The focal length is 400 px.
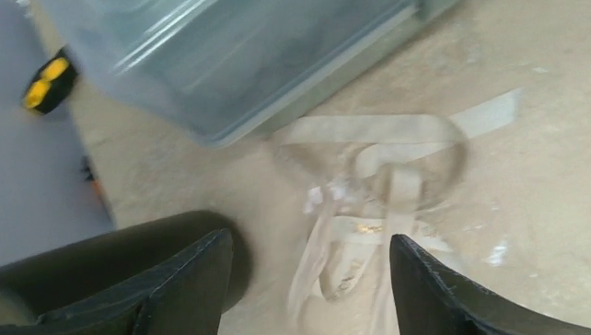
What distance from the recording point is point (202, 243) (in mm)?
129

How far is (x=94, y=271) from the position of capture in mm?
218

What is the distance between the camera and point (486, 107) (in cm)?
32.8

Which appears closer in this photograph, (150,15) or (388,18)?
(150,15)

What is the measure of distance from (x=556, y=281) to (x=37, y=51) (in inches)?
22.26

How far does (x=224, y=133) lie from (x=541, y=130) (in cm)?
25.9

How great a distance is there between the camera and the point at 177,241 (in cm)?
29.4

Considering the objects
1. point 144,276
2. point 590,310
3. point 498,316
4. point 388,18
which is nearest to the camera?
point 498,316

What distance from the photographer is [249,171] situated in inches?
14.94

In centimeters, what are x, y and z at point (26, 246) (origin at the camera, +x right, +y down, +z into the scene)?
(-22.5, 6.7, 35.1)

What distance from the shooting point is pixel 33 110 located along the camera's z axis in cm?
41.2

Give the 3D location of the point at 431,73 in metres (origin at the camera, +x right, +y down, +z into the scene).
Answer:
(0.119, -0.083, 0.340)

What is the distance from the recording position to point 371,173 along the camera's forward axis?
0.350 m

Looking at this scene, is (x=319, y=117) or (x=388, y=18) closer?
(x=388, y=18)

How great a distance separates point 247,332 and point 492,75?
12.73 inches

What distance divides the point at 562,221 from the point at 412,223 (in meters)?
0.124

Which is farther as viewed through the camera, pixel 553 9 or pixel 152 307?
pixel 553 9

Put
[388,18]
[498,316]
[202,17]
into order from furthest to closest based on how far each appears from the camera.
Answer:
[388,18] → [202,17] → [498,316]

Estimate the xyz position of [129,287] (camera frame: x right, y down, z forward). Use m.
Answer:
(-0.038, 0.028, 0.094)

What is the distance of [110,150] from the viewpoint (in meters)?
0.417

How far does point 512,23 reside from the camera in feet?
1.063

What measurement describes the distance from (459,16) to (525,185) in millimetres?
156

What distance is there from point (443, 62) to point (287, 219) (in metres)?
0.198
